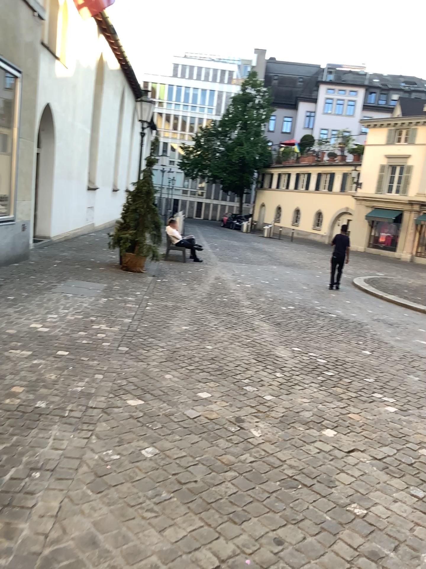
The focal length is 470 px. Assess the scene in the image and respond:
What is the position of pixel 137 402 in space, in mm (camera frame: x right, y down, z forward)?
(-555, 920, 3508)

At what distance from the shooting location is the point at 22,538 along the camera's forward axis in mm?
1951

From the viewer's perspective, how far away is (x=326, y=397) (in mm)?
4027

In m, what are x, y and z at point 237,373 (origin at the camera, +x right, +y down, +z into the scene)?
(0.24, 0.89, 4.43)

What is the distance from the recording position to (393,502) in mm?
2521

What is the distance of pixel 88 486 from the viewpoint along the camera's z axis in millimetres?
2348

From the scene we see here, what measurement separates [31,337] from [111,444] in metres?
2.35

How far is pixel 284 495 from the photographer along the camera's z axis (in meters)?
2.48

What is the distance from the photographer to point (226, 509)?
2297mm

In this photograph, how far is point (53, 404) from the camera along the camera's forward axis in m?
3.29

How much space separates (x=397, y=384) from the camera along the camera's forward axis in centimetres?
462

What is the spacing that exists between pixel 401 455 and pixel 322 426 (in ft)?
1.86

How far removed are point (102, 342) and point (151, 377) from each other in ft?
3.51

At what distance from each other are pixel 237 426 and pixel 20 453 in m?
1.41

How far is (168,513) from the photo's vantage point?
2.20 m

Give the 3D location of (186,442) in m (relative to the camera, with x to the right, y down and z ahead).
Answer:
(-0.16, 1.02, 2.95)
